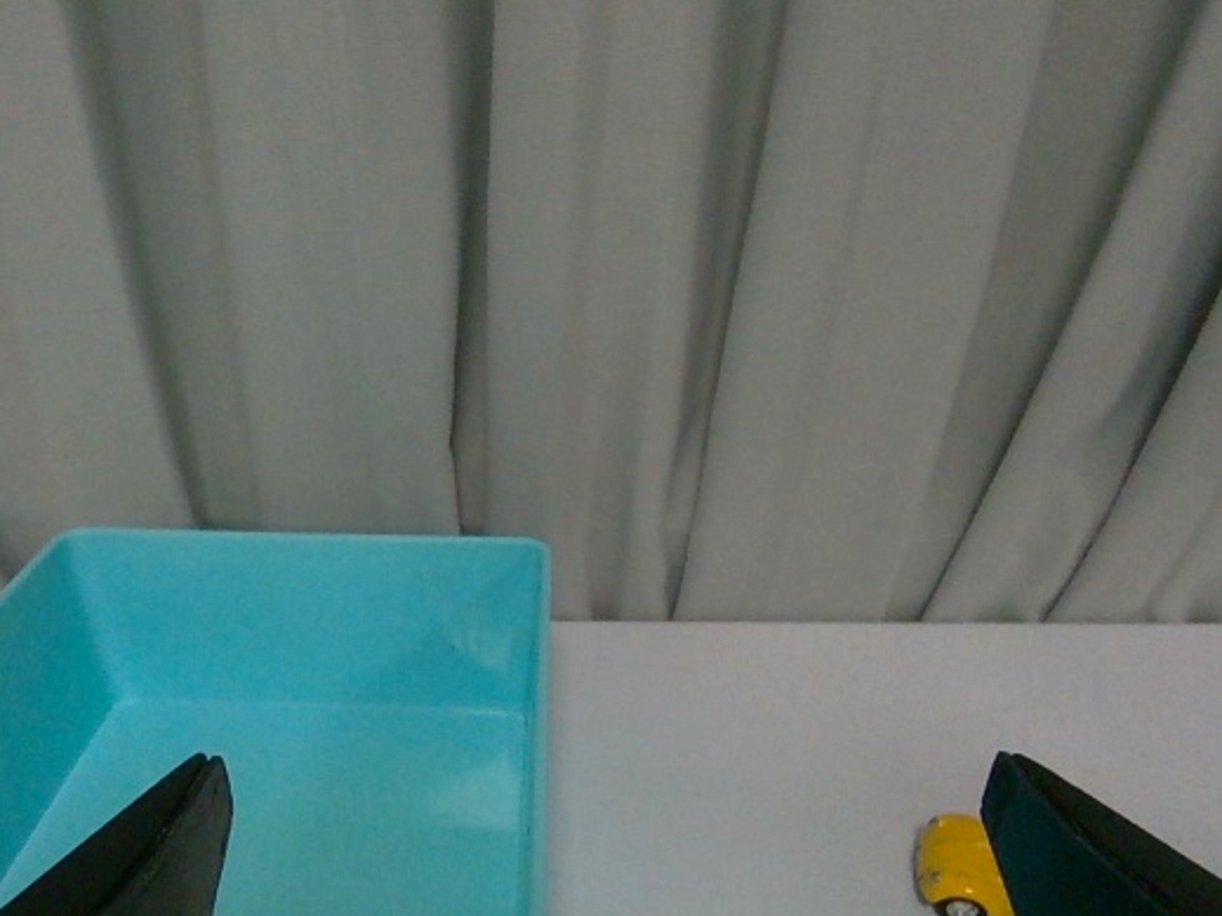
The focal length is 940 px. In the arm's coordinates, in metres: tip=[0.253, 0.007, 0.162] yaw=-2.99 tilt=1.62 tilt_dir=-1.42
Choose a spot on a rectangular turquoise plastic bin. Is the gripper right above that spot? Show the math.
Rectangular turquoise plastic bin: pixel (300, 695)
Going straight down, the gripper lands: below the image
Gap right in the image ≈ -0.113 m
Gap up in the image ≈ 0.326 m
Image right, in the arm's axes = (cos(yaw), sin(yaw)) = (cos(-2.99), sin(-2.99)) = (-0.989, -0.151)
Image up, in the arm's axes = (-sin(yaw), cos(yaw)) = (0.151, -0.989)
Move = gap right * image right + gap up * image up = -0.113 * (-0.989, -0.151) + 0.326 * (0.151, -0.989) = (0.161, -0.305) m
New position = tip + move = (0.253, 0.007) + (0.161, -0.305) = (0.414, -0.298) m
Length of the move = sqrt(0.161^2 + (-0.305)^2) = 0.345 m
Lined up (within 0.02 m)? 0.345 >= 0.02, so no
